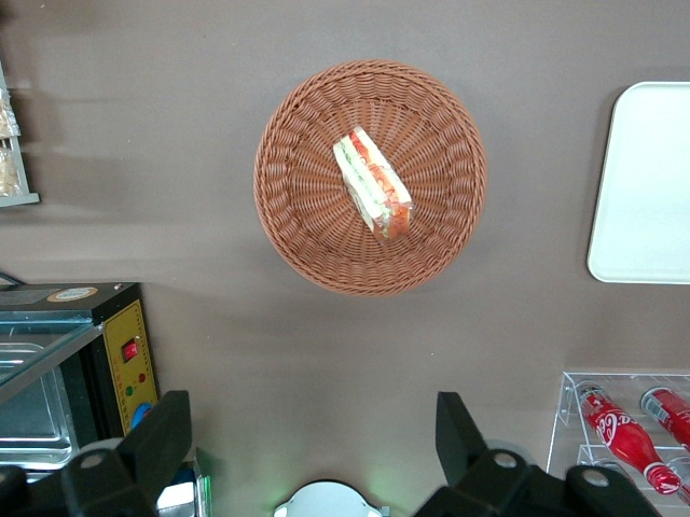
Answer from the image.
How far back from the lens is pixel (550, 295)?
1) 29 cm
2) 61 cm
2
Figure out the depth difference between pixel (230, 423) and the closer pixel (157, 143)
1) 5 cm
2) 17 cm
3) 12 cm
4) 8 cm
3
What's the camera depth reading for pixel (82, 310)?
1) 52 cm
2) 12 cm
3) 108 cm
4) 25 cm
1
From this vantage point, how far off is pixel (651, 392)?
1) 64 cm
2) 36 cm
1
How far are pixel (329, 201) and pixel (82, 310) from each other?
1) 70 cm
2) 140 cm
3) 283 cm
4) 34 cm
4
